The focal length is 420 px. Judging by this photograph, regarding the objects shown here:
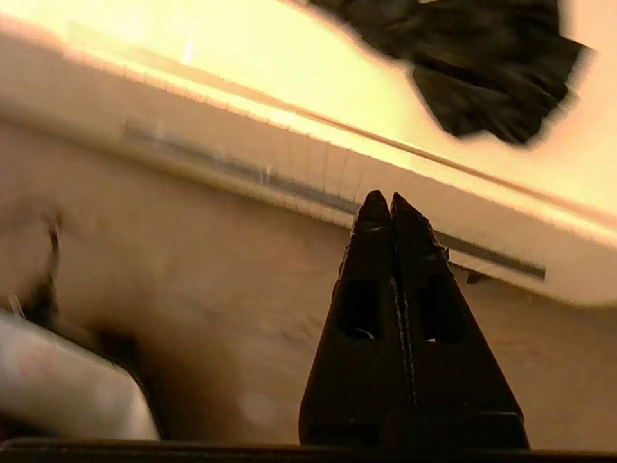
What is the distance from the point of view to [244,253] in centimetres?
83.4

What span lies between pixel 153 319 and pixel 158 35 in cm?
56.4

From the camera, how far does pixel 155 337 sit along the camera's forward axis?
2.606ft

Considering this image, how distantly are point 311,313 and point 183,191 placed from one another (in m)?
0.366

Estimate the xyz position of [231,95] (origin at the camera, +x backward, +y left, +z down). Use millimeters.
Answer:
(-399, 72, -128)

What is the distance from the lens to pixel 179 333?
0.789m

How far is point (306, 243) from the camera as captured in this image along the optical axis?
0.823 m

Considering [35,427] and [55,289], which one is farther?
[55,289]

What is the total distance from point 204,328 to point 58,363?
0.899ft

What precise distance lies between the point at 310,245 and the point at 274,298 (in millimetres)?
124

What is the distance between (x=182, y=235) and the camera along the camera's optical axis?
85.8 cm

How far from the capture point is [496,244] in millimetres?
476

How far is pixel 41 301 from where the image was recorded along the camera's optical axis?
792 mm

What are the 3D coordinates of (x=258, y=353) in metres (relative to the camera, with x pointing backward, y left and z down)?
(-0.765, 0.090, 0.222)

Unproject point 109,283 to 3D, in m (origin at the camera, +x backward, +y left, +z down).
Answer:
(-0.815, 0.370, 0.097)

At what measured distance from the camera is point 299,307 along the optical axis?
785 millimetres

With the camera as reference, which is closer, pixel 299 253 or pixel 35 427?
pixel 35 427

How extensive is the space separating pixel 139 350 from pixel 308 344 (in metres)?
0.308

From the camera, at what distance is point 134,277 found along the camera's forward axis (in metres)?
0.831

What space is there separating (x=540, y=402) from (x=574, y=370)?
0.091m

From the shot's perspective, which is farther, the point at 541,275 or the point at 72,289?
the point at 72,289
